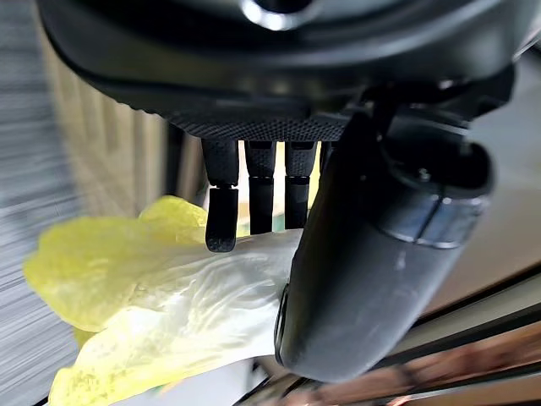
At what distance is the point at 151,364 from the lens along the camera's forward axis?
0.136 m

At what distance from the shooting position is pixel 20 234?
34.47 inches

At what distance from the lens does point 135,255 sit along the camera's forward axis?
0.146m

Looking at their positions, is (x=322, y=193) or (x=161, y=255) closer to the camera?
(x=322, y=193)

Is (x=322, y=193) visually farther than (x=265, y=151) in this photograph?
No

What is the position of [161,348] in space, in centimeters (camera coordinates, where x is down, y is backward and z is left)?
(7.0, -13.6, 6.4)

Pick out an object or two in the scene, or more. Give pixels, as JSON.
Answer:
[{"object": "cabbage", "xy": [160, 296]}]

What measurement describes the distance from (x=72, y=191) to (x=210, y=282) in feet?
3.450

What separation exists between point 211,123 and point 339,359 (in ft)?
0.251

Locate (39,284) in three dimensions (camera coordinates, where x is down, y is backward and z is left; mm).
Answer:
(35, -127, 123)

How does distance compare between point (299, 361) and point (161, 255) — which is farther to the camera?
point (161, 255)

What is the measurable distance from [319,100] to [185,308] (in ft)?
0.414

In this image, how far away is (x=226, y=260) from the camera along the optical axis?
142 mm

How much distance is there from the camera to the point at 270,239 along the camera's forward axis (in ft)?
0.486

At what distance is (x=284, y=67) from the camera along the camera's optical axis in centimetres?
4.6

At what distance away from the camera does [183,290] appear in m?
0.137

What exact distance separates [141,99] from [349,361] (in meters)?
0.086

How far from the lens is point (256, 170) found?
0.145 m
